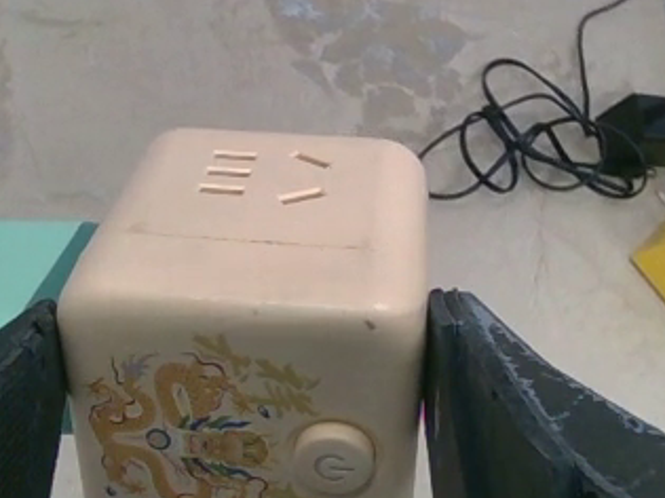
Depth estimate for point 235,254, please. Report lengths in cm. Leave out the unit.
13.8

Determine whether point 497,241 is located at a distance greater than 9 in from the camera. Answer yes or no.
yes

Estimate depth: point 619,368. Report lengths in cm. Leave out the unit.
43.5

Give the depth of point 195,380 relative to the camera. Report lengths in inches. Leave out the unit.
5.3

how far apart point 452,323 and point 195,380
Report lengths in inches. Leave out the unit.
1.5

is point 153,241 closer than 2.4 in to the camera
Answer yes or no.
no

